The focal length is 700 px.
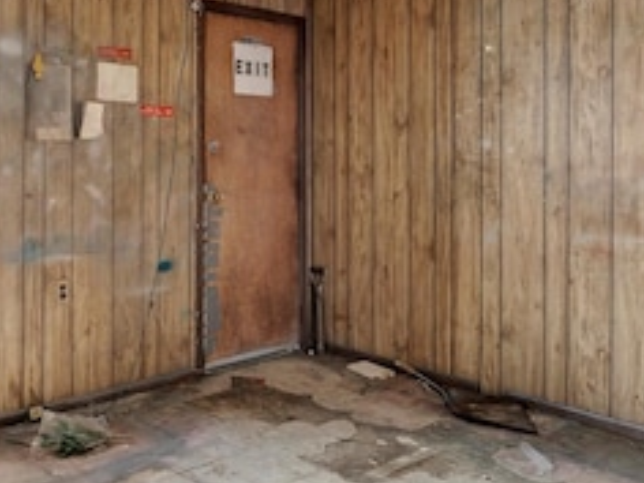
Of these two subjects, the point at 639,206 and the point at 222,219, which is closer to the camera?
the point at 639,206

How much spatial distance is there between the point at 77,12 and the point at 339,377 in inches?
100

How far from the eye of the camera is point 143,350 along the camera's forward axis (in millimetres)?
3848

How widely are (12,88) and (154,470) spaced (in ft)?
5.99

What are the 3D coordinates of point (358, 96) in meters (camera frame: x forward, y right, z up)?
(4.49, 0.18, 0.93)

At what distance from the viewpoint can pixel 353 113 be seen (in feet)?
14.9

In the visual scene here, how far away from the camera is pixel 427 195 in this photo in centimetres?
426

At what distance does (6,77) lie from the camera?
3008mm

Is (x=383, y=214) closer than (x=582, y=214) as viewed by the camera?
No

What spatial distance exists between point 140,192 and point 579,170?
2.20 m

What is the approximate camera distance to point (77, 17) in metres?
3.29

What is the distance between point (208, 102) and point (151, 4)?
0.69m

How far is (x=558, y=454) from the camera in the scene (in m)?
3.45

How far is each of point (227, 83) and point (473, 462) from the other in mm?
2398

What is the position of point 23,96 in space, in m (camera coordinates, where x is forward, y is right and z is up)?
(3.09, -1.44, 0.69)

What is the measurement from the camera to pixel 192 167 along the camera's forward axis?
4.01 meters

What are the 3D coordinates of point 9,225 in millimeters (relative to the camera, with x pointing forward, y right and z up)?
(3103, -1493, 75)

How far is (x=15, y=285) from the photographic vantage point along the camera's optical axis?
3163mm

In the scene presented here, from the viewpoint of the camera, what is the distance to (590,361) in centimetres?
380

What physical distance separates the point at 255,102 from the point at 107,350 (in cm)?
179
